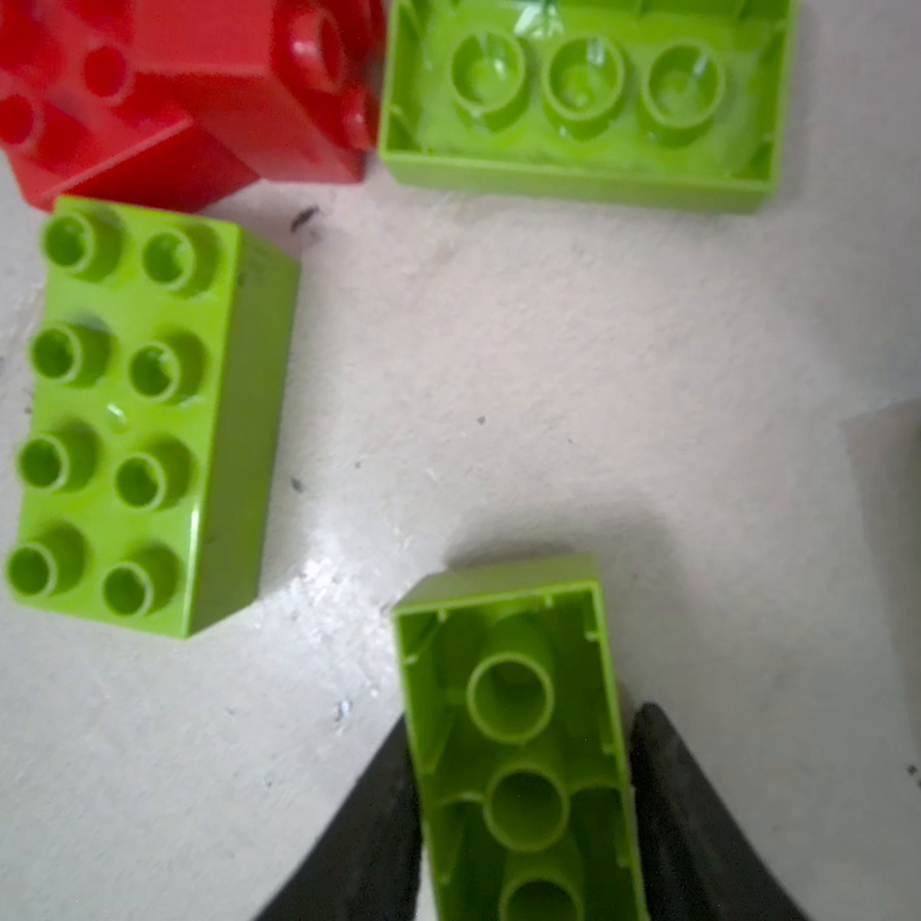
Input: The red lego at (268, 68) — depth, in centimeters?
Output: Looks like 6.8 centimeters.
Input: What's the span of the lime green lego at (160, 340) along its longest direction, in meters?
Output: About 0.060 meters, I think.
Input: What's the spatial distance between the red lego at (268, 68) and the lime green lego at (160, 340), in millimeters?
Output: Close to 40 millimeters.
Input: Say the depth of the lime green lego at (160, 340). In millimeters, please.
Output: 79 millimeters, roughly.
